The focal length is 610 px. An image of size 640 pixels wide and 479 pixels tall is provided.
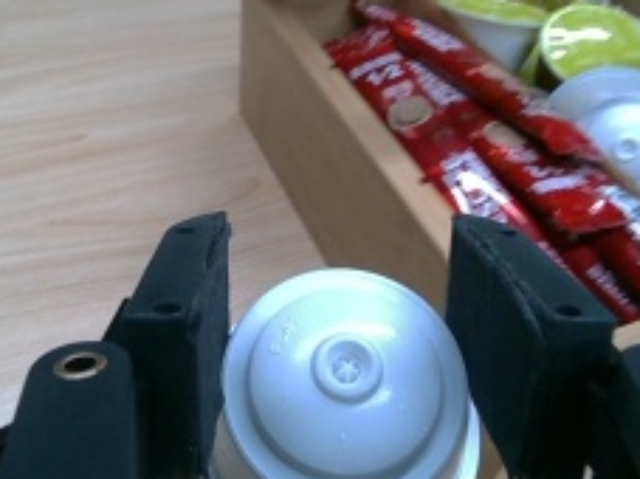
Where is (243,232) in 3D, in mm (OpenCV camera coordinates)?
(-35, -3, 277)

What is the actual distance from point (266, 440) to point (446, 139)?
5.93 inches

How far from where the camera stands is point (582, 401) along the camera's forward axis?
0.237ft

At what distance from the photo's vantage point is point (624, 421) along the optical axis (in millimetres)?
65

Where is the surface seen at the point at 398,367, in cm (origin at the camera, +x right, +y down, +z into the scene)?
(1.1, 1.8, 8.9)

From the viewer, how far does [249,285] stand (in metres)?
0.26

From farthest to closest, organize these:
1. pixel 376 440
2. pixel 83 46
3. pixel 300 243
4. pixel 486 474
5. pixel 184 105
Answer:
pixel 83 46 → pixel 184 105 → pixel 300 243 → pixel 486 474 → pixel 376 440

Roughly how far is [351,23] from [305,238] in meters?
0.11

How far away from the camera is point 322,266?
10.60 inches

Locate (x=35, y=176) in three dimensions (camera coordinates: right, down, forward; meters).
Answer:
(-0.137, -0.030, 0.284)

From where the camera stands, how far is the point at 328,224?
0.845 feet

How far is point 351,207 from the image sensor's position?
23.3 centimetres

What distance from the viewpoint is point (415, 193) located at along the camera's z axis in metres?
0.20

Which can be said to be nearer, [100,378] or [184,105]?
[100,378]

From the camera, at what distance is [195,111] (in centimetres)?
33.2

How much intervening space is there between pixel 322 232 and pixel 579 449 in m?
0.19

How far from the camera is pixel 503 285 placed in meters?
0.08

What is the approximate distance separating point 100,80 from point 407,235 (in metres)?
0.23

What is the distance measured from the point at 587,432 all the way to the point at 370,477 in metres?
0.03

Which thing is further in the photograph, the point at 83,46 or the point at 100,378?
the point at 83,46

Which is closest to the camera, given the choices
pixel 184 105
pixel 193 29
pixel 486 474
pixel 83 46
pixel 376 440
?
pixel 376 440

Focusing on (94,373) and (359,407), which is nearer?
(94,373)

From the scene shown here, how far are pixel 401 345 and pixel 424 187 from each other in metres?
0.12
